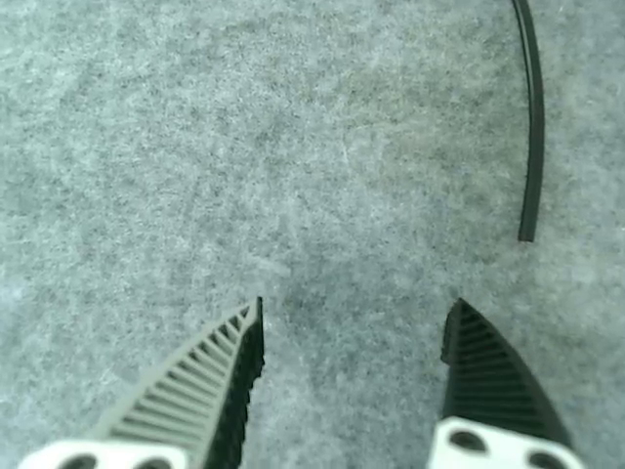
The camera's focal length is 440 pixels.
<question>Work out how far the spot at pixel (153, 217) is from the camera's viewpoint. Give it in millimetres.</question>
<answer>161 mm.</answer>
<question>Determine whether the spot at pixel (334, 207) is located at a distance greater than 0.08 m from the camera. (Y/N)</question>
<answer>Y.</answer>
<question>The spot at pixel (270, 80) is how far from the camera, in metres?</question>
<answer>0.167 m.</answer>
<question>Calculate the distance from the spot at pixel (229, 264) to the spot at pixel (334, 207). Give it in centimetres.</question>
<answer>4.3 cm.</answer>
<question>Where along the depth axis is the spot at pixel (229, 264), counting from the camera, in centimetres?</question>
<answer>15.9 cm.</answer>
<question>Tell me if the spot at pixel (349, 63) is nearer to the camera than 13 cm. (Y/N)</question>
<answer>N.</answer>
